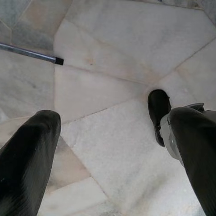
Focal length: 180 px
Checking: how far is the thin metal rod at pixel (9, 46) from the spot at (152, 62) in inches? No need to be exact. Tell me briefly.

Best guess: 20 inches.

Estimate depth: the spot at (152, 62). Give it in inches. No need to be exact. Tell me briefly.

It's about 24 inches away.

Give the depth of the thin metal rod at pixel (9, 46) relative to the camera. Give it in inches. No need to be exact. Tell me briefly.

26 inches, roughly.

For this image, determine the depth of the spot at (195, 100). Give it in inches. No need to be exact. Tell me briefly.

It's roughly 24 inches from the lens.

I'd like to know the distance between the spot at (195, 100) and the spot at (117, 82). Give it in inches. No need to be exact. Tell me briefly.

Looks like 10 inches.

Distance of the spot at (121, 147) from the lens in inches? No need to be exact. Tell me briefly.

I'd say 26 inches.

